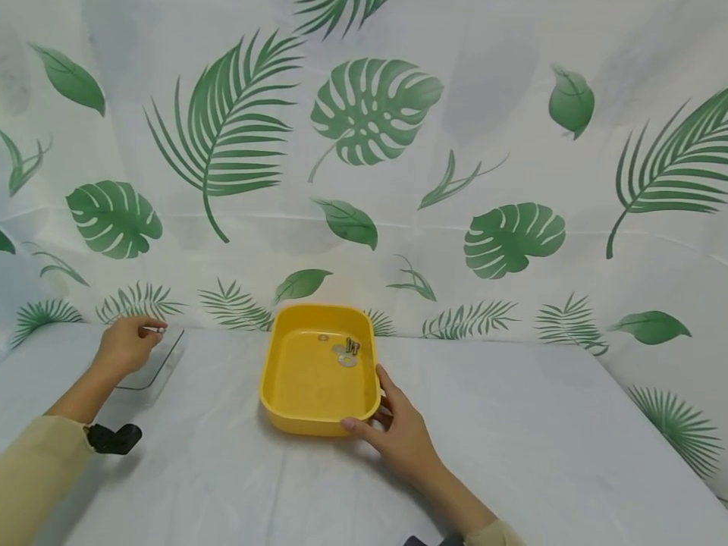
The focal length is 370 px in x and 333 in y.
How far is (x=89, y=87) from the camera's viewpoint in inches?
15.93

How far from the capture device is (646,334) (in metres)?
0.65

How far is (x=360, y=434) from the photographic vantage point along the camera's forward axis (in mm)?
448

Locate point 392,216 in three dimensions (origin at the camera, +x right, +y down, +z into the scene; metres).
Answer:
(0.039, -0.089, 0.535)

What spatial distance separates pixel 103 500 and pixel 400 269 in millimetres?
509

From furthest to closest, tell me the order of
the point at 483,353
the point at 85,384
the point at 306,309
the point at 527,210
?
1. the point at 483,353
2. the point at 306,309
3. the point at 527,210
4. the point at 85,384

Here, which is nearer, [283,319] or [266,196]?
[266,196]

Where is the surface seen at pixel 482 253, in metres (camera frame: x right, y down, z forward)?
(0.177, -0.034, 0.586)

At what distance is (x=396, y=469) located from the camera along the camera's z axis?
440mm

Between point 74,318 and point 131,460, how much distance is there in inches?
14.14

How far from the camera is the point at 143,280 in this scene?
0.58 meters

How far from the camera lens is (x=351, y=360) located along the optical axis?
0.63m

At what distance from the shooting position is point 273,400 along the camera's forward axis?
525mm

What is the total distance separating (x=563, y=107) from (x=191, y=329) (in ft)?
2.17

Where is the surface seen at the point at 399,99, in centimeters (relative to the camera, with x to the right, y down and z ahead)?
(4.1, -22.7, 44.0)

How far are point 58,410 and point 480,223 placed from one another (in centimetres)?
57.7

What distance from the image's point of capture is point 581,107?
465 mm

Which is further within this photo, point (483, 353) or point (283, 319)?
point (483, 353)

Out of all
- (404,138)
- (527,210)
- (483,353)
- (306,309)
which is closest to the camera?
(404,138)

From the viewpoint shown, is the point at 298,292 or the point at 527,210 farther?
the point at 298,292

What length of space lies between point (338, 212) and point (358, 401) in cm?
31.6

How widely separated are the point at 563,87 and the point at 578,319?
1.457 ft

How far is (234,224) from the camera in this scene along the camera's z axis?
530 mm
